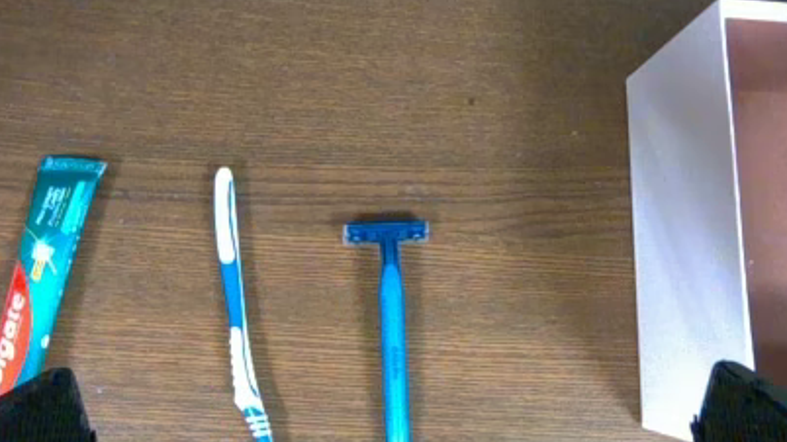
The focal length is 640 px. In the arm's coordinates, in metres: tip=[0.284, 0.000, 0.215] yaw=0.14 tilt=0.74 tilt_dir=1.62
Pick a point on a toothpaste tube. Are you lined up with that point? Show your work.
Toothpaste tube: at (69, 175)
Going straight down, the gripper lands at: (355, 370)
Gap right in the picture ~ -0.145 m
Gap up in the picture ~ 0.090 m
Picture right, in the arm's axes = (cos(yaw), sin(yaw)) = (cos(0.14), sin(0.14)) = (0.990, 0.140)
Picture up, in the arm's axes = (-sin(yaw), cos(yaw)) = (-0.140, 0.990)
Move = gap right * picture right + gap up * picture up = -0.145 * (0.990, 0.140) + 0.090 * (-0.140, 0.990) = (-0.156, 0.069) m
New position = tip + move = (0.284, 0.000) + (-0.156, 0.069) = (0.128, 0.069) m
Distance to move = sqrt((-0.156)**2 + 0.069**2) = 0.171 m
Lined up (within 0.02 m)? 0.171 >= 0.02, so no
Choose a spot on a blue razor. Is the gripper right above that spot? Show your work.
Blue razor: at (386, 233)
Going straight down, the gripper lands at: (355, 370)
Gap right in the picture ~ 0.013 m
Gap up in the picture ~ 0.066 m
Picture right, in the arm's axes = (cos(yaw), sin(yaw)) = (cos(0.14), sin(0.14)) = (0.990, 0.140)
Picture up, in the arm's axes = (-sin(yaw), cos(yaw)) = (-0.140, 0.990)
Move = gap right * picture right + gap up * picture up = 0.013 * (0.990, 0.140) + 0.066 * (-0.140, 0.990) = (0.004, 0.067) m
New position = tip + move = (0.284, 0.000) + (0.004, 0.067) = (0.288, 0.067) m
Distance to move = sqrt(0.004**2 + 0.067**2) = 0.067 m
Lined up (within 0.02 m)? 0.067 >= 0.02, so no
